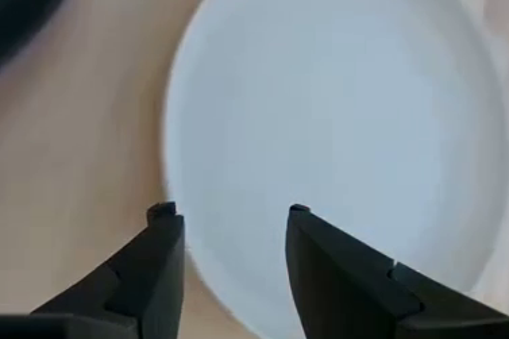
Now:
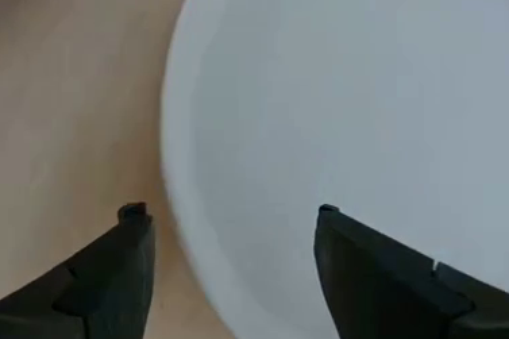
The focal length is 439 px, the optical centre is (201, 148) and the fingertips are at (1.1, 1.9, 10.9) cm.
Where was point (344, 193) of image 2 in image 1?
[300, 197]
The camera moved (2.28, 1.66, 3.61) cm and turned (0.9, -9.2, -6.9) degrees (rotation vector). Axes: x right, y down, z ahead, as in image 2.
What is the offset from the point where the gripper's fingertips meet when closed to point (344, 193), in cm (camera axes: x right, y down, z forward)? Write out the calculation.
Match in image 1: (300, 197)
Lens distortion: small
Corrected for the turn = (300, 197) rotated by (-0.9, 9.2, 6.9) degrees = (370, 223)
Disparity in y = 223 − 193 = 30 px
Pixels from centre = 223 − 148 = 75 px
Depth = (focal length × move down − pixels from centre × move ahead) / disparity = (439 × 1.66 − 75 × 3.61) / 30 = (728.74 − 270.75) / 30 = 457.99 / 30 = 15.3 cm
Right of the camera = (x − centre x) × depth / focal length = (344 − 201) × 15.3 / 439 = 5.0 cm
Down from the camera = (y − centre y) × depth / focal length = (193 − 148) × 15.3 / 439 = 1.6 cm
From the fingertips = (right, down, depth) − fingertips = (5.0, 1.6, 15.3) − (1.1, 1.9, 10.9) = (3.9, -0.3, 4.4) cm
Would the fingertips close on that exact spot? no
